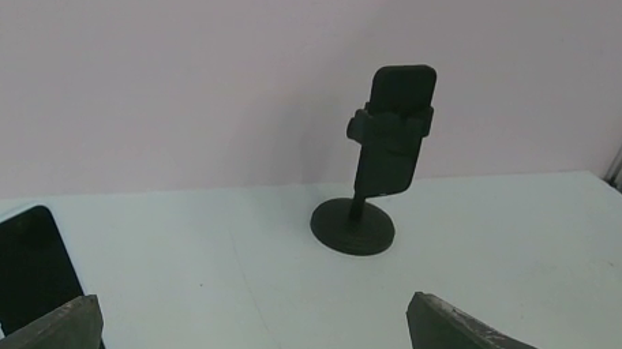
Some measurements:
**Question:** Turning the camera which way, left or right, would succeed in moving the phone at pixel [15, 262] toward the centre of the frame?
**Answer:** left

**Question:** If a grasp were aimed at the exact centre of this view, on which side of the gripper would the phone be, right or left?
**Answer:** left

